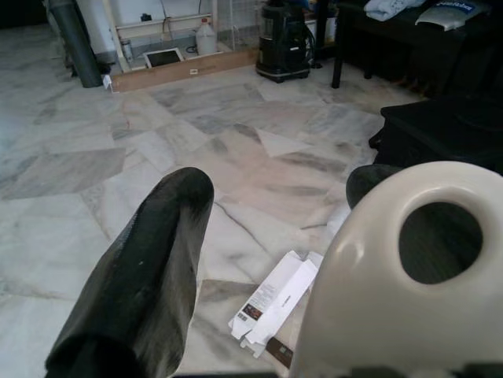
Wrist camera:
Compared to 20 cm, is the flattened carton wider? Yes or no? no
